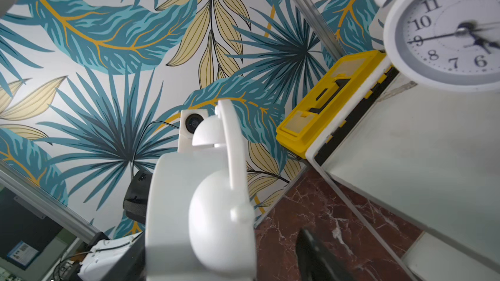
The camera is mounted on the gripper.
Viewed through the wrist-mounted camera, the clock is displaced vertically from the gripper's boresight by 8.7 centimeters up.
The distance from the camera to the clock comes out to 12.5 centimeters.
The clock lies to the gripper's right.
